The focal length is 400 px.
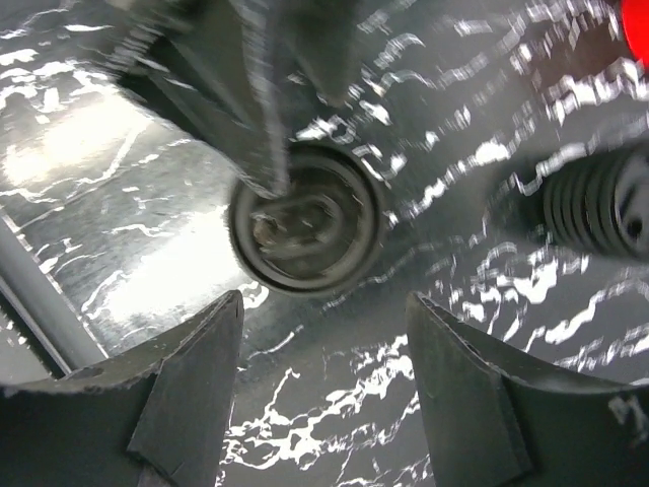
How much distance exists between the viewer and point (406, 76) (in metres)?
0.314

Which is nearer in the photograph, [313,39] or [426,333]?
[426,333]

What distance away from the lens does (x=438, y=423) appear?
106mm

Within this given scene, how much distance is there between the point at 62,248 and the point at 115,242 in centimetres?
4.0

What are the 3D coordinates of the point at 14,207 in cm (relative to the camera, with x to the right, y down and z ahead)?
(-23.6, -3.0, 29.5)

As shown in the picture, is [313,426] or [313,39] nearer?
[313,39]

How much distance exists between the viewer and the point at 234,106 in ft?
0.483

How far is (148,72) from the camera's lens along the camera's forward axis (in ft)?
0.473

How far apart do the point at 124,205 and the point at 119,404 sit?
0.280 meters

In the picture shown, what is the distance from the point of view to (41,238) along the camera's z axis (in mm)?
301

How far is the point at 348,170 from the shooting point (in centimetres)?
21.0

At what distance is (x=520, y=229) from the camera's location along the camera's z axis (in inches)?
13.56

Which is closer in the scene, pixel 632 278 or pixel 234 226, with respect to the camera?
pixel 234 226

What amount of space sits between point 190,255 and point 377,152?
0.171 metres

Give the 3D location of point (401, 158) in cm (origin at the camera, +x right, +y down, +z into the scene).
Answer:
(5.9, -7.2, 32.3)

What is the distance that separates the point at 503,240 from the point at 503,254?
0.012 m

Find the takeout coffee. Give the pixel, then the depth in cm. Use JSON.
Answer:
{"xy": [304, 218], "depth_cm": 20.8}

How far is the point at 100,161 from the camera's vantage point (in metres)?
0.298
